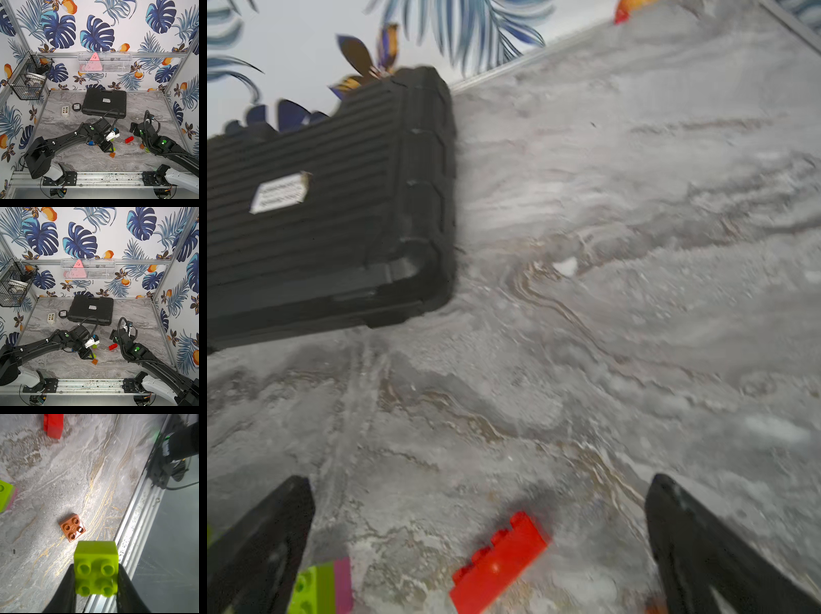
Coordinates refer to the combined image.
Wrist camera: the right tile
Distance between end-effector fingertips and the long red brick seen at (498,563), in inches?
6.0 inches
